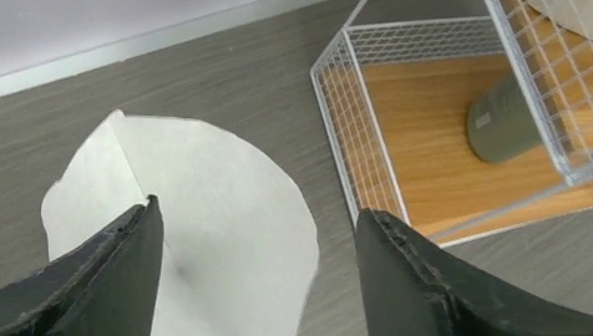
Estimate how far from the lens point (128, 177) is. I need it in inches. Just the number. 9.1
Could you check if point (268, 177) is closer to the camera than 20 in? Yes.
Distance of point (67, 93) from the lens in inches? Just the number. 17.8
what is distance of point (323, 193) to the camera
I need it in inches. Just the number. 19.9
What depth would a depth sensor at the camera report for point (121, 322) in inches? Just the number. 4.1
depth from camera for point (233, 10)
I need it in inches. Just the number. 21.0
